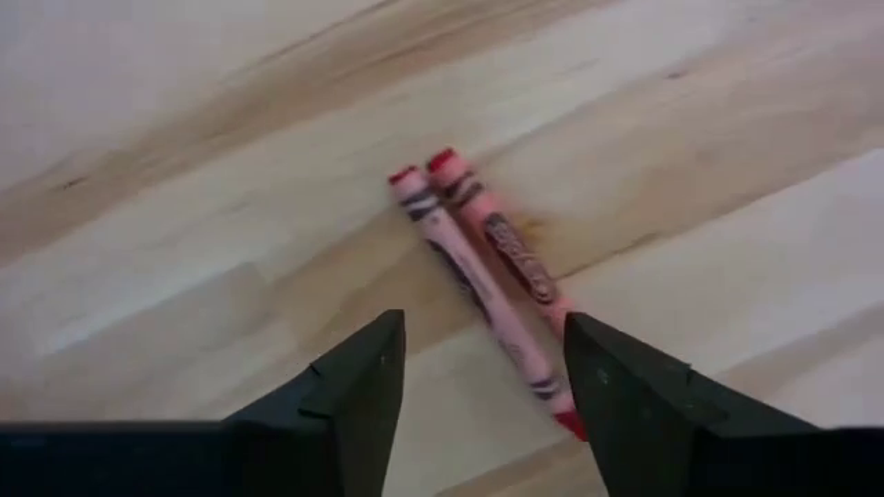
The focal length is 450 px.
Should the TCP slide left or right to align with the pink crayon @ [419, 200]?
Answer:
Left.
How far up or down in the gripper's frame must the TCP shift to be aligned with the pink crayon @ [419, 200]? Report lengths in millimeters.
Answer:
Up by 28 millimeters.
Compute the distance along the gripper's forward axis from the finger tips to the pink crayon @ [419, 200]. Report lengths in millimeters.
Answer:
16 millimeters.
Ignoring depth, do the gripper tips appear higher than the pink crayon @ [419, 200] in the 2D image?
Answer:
No.
